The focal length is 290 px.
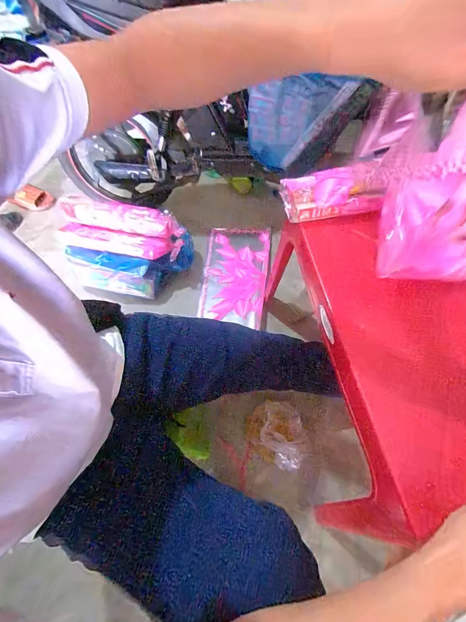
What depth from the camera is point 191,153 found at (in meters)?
1.027

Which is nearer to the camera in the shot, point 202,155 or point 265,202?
point 202,155

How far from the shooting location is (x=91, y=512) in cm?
41.0

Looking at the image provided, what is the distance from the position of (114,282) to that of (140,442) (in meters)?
0.722

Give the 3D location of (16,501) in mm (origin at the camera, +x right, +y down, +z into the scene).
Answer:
(-182, 160, 240)

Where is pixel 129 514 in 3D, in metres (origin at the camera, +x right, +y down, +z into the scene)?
(-0.149, 0.293, 0.413)

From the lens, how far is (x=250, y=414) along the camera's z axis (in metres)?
0.803

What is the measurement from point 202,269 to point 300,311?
433mm

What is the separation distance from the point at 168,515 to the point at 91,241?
895mm

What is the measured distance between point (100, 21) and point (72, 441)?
3.446ft

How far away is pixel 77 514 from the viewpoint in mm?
408

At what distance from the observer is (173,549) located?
371mm

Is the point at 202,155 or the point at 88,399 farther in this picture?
the point at 202,155

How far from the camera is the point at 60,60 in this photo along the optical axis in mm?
263

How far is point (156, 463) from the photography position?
0.490m

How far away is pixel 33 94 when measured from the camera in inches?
9.48

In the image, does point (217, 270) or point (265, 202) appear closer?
point (217, 270)

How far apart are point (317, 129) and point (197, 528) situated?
1032 millimetres

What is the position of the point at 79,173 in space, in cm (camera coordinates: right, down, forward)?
(-64.8, -58.0, 121.0)

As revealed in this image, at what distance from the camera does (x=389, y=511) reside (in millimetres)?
681

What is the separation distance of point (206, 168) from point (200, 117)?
0.527 ft

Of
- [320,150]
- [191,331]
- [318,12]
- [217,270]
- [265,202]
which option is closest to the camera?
[318,12]

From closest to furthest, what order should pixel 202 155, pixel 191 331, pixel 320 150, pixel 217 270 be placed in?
pixel 191 331
pixel 320 150
pixel 202 155
pixel 217 270
